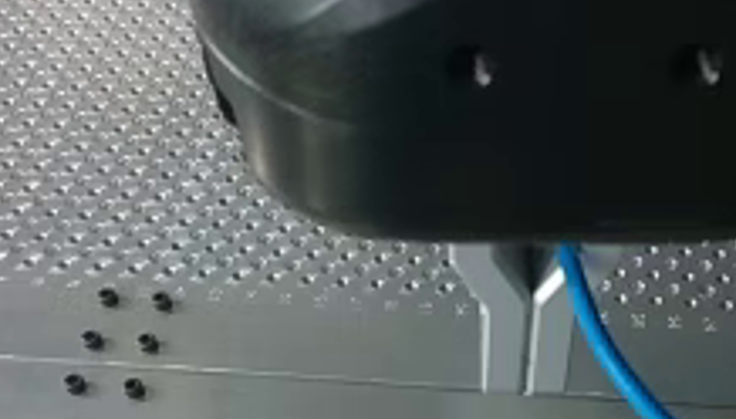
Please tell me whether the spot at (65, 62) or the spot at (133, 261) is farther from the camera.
The spot at (65, 62).
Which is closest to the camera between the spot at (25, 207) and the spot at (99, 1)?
The spot at (25, 207).
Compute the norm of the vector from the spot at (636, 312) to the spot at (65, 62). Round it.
0.43 meters.
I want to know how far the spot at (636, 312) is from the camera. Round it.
0.56 meters.
